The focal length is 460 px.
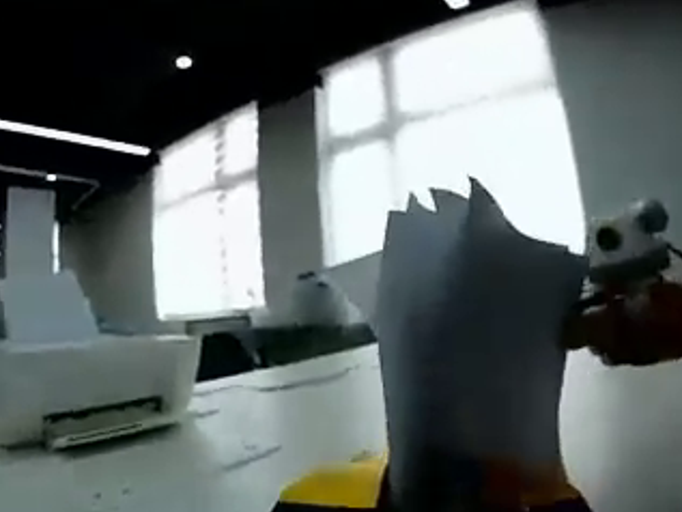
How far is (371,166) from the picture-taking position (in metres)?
3.023

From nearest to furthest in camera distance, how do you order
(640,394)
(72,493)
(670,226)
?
(72,493) → (640,394) → (670,226)

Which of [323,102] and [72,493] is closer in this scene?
[72,493]

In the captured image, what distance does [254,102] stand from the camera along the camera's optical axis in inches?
147.65

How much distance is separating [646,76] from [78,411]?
2.753 meters

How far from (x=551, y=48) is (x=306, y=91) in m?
1.879

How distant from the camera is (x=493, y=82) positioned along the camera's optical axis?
252.4 cm

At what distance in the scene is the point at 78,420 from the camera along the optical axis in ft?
2.055

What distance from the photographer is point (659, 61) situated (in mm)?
1871

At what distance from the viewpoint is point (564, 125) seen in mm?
2240

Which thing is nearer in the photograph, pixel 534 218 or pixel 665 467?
pixel 665 467

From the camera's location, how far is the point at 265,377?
3.801 feet

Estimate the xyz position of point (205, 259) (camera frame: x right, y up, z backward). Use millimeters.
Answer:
(-1239, -31, -4006)

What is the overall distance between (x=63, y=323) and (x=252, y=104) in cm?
327.4

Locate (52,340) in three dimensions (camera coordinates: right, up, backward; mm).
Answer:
(-613, -173, -798)

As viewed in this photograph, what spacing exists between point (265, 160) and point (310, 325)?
1565 mm

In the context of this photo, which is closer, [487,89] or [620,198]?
[620,198]

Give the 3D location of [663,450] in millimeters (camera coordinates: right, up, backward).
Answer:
(305, -196, -329)

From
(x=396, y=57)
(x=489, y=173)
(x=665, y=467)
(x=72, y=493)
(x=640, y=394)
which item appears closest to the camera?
(x=665, y=467)

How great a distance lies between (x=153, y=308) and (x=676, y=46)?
16.292 feet

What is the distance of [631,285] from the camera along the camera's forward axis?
35.0 centimetres

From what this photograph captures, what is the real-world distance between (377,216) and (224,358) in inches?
52.15

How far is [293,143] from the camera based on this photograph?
11.236ft
